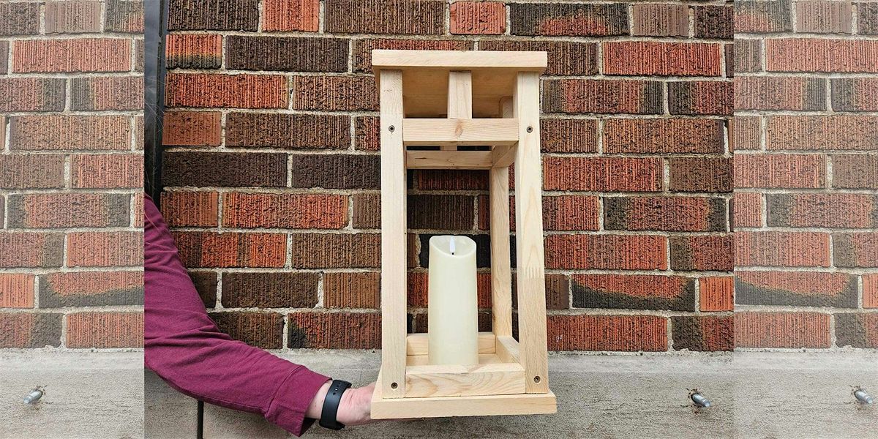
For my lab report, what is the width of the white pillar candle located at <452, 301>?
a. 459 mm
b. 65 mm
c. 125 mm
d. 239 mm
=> b. 65 mm
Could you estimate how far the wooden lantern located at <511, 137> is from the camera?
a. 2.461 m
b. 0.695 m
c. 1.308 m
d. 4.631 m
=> b. 0.695 m
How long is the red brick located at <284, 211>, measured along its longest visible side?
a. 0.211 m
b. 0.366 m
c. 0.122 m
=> a. 0.211 m
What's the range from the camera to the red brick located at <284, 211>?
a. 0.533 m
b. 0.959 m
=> b. 0.959 m
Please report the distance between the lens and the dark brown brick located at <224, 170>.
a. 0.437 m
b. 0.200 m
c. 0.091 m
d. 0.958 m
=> d. 0.958 m
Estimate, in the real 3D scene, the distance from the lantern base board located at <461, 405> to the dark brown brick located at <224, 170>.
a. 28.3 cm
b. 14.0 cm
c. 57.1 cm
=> c. 57.1 cm
